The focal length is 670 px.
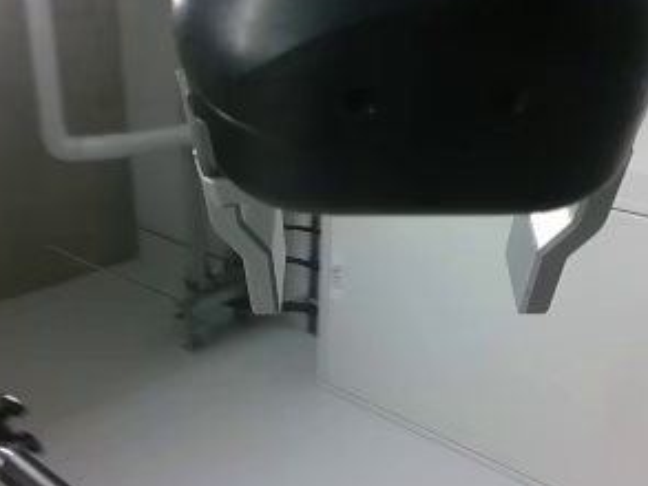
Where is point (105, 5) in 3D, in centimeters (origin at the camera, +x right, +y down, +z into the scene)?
(-73.9, -80.3, 234.4)

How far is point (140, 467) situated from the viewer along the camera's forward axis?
1.529 m

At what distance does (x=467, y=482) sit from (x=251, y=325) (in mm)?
918

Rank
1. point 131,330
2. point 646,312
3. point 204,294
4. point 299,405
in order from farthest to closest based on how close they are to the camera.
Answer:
point 131,330 > point 204,294 > point 299,405 > point 646,312

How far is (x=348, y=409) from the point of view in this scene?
1771 mm

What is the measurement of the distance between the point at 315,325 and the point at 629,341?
3.399 feet

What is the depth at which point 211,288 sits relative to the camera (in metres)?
2.003

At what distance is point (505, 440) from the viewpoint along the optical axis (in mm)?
1522

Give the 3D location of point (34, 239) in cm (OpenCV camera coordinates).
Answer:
(-96.7, -1.0, 229.8)

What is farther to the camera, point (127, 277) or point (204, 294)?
point (127, 277)

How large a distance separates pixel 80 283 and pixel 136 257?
0.278m

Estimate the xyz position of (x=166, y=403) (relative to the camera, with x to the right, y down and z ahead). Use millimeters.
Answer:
(-411, 421, 1767)

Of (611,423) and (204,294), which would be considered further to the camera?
(204,294)

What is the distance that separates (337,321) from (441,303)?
0.333 m

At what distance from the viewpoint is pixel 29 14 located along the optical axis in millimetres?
1452

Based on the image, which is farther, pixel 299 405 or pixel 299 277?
pixel 299 277

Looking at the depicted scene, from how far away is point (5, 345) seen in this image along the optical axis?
6.580 feet

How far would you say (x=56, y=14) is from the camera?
2.222m

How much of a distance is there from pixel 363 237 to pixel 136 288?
110.4 cm

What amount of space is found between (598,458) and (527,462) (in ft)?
0.549

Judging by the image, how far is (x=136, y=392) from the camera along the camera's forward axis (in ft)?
5.922

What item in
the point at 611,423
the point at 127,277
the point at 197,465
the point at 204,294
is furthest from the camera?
the point at 127,277

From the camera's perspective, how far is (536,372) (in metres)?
1.429
